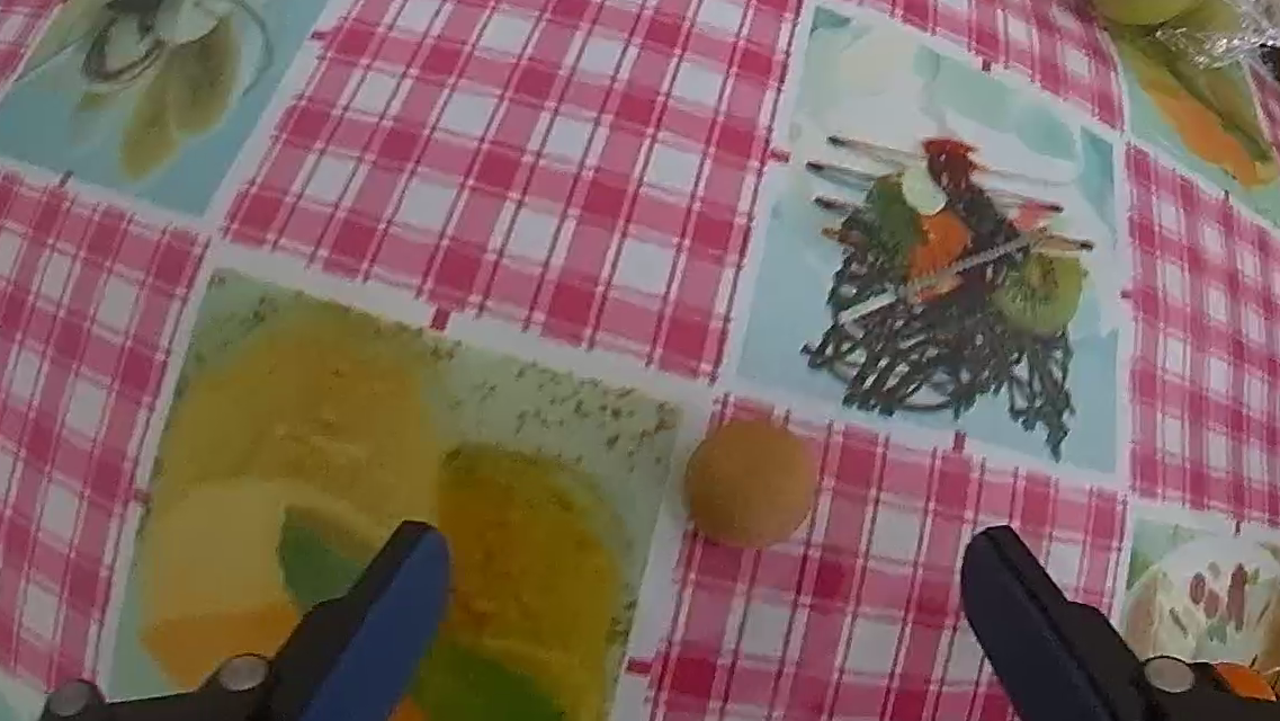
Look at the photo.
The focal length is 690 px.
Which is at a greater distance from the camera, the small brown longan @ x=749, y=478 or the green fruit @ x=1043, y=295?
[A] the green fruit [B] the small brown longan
[A]
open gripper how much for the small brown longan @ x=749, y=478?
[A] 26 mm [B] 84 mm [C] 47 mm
[A]
